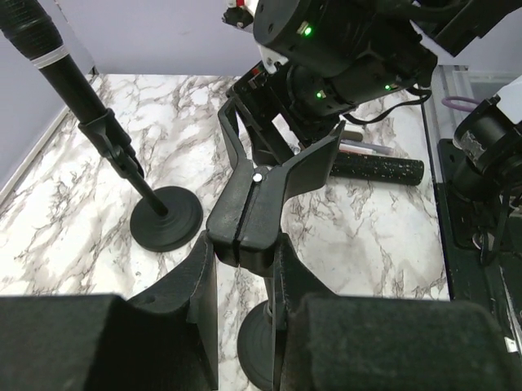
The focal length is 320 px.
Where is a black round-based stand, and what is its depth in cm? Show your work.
Position in the image: (160, 234)
Edge pixels: (136, 240), (197, 198)
Apparent size = sqrt((197 - 136)^2 + (240 - 198)^2) = 74 px
Real size ≈ 10.8 cm
Depth = focal length * real size / apparent size = 320 * 10.8 / 74 = 46.7 cm
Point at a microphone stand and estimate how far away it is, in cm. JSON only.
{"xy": [167, 216], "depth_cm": 48.2}
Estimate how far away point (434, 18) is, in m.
0.197
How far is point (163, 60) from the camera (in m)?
0.733
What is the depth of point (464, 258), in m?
0.421
